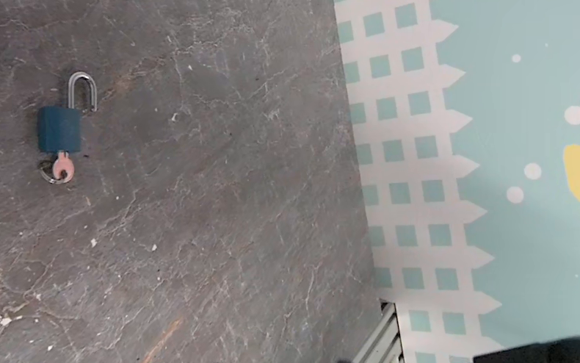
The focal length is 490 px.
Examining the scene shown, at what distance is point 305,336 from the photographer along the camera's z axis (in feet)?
1.778

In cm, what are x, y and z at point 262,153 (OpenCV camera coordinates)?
(-2.8, -3.0, 49.7)

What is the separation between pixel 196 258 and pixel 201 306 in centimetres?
3.6

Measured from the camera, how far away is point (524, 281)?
2.263ft

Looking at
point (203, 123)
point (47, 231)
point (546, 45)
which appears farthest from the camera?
point (546, 45)

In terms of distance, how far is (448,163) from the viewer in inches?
27.84

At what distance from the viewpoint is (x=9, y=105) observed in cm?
27.0

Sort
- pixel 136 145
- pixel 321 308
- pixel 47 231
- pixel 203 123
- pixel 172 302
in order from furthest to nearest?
pixel 321 308
pixel 203 123
pixel 172 302
pixel 136 145
pixel 47 231

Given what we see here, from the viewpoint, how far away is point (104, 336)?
320 mm

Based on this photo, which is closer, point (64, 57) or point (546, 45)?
point (64, 57)

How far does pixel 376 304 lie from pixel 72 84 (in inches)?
21.37

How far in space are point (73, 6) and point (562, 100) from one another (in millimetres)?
581

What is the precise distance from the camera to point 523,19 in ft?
2.065

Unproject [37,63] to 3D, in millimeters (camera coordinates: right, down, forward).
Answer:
(-152, -67, 285)

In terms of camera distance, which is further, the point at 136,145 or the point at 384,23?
the point at 384,23

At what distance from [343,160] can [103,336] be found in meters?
0.422

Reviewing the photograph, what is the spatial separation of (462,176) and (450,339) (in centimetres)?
22.4

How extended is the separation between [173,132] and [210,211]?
72mm

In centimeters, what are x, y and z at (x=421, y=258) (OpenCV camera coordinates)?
(19.2, 10.0, 75.1)

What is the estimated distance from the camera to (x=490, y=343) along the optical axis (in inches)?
28.62

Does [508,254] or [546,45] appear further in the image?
[508,254]

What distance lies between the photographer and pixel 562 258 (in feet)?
2.173

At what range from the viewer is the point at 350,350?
0.639 metres
